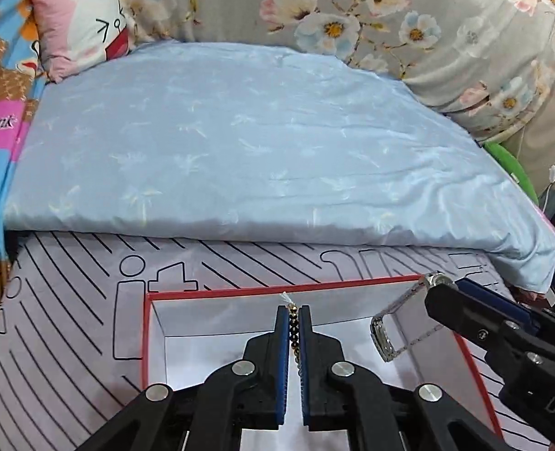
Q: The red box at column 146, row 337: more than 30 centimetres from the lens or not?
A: nope
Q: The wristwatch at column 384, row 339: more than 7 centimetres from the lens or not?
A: yep
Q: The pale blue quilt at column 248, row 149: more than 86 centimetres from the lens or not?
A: nope
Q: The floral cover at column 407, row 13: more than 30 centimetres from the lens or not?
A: yep
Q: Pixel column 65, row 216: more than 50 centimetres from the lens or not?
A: nope
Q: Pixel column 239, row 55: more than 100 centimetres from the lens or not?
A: nope
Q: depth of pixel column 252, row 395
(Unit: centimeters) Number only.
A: 7.0
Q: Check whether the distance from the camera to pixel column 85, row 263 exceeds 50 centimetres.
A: nope
